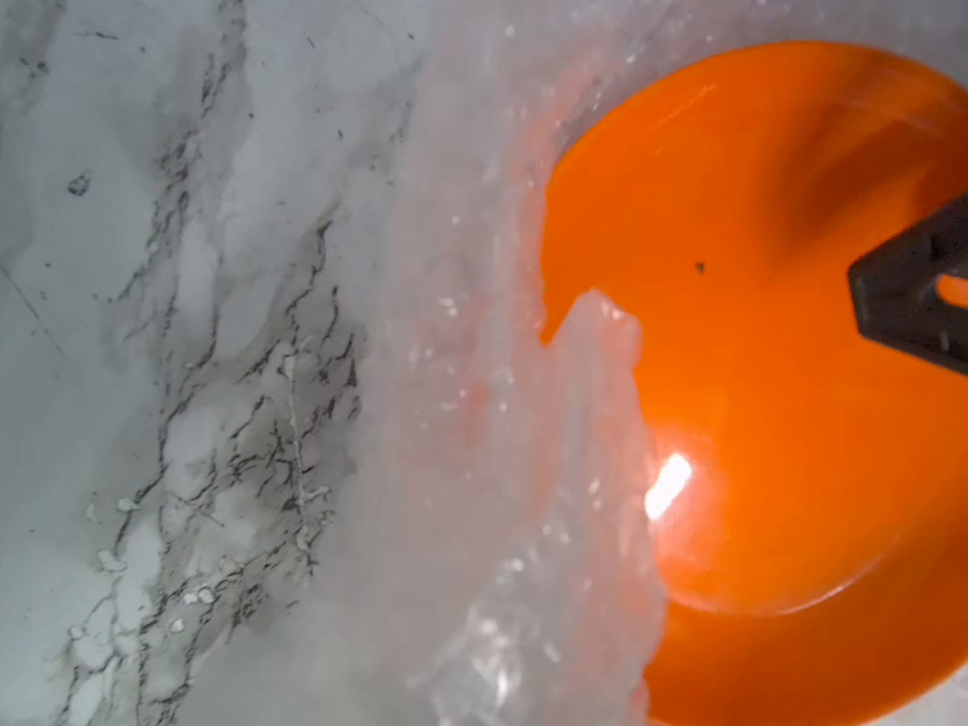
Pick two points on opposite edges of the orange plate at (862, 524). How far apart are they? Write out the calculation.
Actual span ≈ 14.8 cm
Edges: (739, 51), (897, 707)
Apparent span = √((897 - 739)² + (707 - 51)²) = 675 px
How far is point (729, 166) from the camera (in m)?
0.147
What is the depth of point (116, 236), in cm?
17.5
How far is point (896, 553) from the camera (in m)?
0.152
